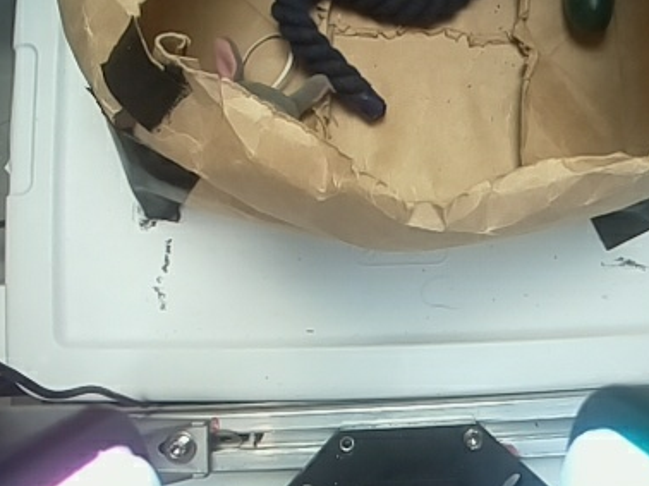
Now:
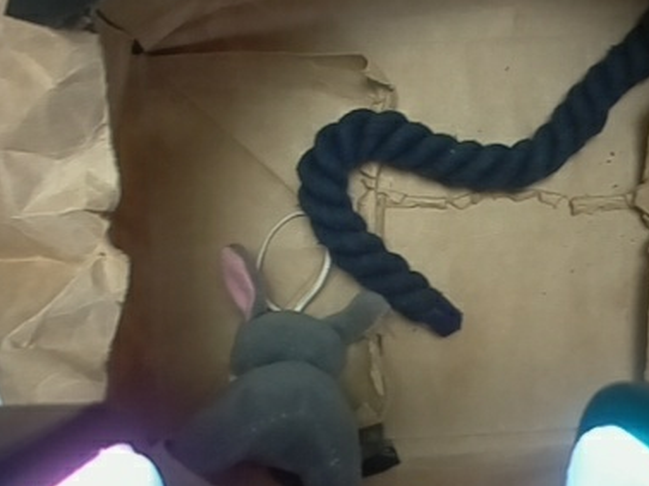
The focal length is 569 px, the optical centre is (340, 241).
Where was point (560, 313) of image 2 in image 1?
[460, 115]
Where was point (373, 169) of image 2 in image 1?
[326, 5]
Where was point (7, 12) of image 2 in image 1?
out of view
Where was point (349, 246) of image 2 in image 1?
[304, 39]
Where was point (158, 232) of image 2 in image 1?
hidden
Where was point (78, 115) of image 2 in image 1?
out of view
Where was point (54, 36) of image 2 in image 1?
out of view
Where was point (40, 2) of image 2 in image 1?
out of view
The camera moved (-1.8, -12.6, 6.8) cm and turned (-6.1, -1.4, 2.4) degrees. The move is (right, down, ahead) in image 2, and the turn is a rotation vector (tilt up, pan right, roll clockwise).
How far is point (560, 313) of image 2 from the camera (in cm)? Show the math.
In image 1: (460, 115)
Lens distortion: small
Without the rotation = (460, 115) rotated by (6.1, 1.4, -2.4) degrees = (472, 43)
Disparity in y = 43 - 313 = -270 px
Pixels from centre = 43 - 241 = -198 px
Depth = (focal length * move down - pixels from centre * move ahead) / disparity = (569 * (-12.6) - (-198) * 6.8) / (-270) = (-7169.4 - (-1346.4)) / (-270) = -5823 / (-270) = 21.6 cm
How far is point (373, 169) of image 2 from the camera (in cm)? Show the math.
In image 1: (326, 5)
Lens distortion: small
Without the rotation = (326, 5) rotated by (6.1, 1.4, -2.4) degrees = (328, -69)
Disparity in y = -69 - 169 = -238 px
Pixels from centre = -69 - 241 = -310 px
Depth = (focal length * move down - pixels from centre * move ahead) / disparity = (569 * (-12.6) - (-310) * 6.8) / (-238) = (-7169.4 - (-2108)) / (-238) = -5061.4 / (-238) = 21.3 cm
